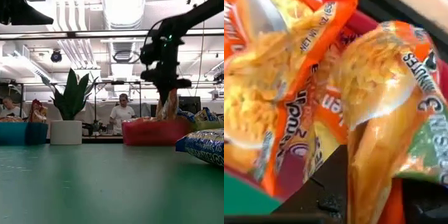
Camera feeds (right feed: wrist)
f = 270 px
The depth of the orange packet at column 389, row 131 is 80 millimeters.
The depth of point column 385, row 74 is 89 millimeters.
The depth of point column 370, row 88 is 90 millimeters.
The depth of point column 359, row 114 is 88 millimeters.
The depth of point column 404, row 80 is 86 millimeters.
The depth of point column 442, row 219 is 55 millimeters.
